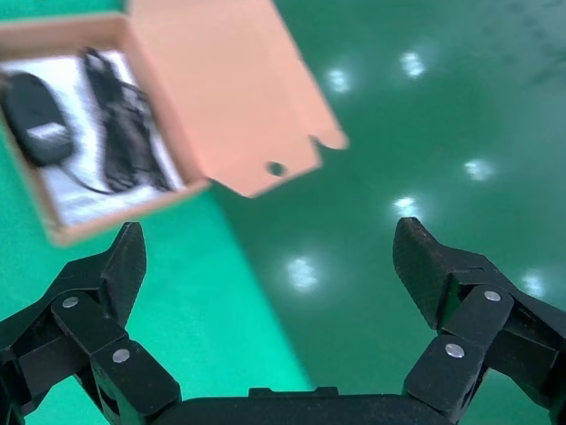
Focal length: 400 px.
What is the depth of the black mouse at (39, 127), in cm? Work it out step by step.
True size ≈ 10.8 cm
Edges: (13, 74), (58, 164)
Size in the image = √((58 − 13)² + (164 − 74)²) = 101 px
Depth = focal length × true size ÷ size in the image = 400 × 10.8 ÷ 101 = 42.8 cm
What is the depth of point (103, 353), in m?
0.081
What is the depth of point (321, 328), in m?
0.547
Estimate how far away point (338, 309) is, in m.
0.571
